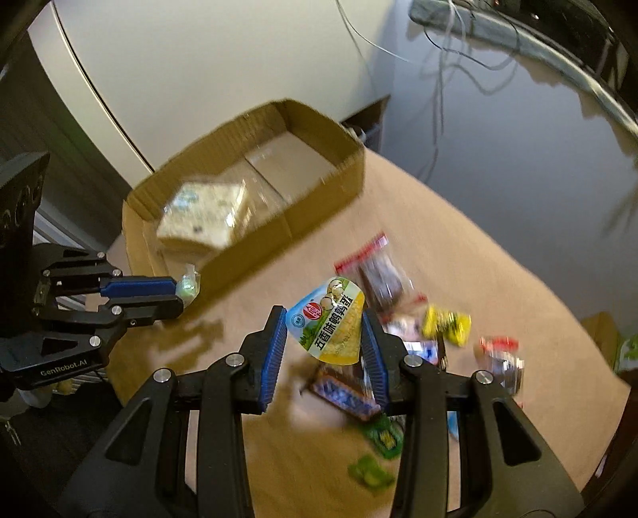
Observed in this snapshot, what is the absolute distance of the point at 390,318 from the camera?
0.20m

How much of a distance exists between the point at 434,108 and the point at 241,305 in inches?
25.70

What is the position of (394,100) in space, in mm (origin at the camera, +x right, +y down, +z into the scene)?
(215, -449, 602)

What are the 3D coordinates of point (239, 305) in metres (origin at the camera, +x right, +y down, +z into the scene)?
(-0.080, 0.051, 0.227)

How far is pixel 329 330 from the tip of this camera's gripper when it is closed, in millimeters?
21

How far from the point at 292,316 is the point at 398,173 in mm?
235

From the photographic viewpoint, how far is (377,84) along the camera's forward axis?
0.52 meters

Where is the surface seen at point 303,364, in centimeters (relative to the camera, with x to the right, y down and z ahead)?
(-1.6, 9.7, 19.7)

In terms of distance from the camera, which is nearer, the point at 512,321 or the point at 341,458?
the point at 341,458

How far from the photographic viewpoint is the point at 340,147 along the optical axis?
265mm

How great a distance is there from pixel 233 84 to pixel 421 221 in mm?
336

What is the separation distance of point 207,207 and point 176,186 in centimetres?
9.1

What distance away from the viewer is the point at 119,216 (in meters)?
0.32

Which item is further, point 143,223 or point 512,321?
point 143,223

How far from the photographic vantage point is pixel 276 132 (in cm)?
31.8

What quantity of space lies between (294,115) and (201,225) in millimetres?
198

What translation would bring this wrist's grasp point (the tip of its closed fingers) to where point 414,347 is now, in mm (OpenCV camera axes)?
(73, 39, 47)

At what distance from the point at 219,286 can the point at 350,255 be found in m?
0.13

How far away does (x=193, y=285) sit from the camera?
0.495 feet

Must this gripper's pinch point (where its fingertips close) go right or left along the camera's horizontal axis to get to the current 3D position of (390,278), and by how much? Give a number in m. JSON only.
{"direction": "right", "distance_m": 0.054}

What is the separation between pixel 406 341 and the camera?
0.635ft

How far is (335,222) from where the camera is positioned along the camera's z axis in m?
0.26

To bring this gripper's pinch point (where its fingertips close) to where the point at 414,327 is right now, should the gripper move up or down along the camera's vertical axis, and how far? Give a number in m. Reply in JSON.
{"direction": "down", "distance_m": 0.030}

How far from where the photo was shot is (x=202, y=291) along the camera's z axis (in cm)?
20.3

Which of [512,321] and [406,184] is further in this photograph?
[406,184]

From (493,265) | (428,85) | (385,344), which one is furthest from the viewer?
(428,85)

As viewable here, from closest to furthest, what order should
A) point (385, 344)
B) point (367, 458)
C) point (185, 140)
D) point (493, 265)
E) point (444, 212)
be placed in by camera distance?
point (385, 344) < point (367, 458) < point (493, 265) < point (444, 212) < point (185, 140)
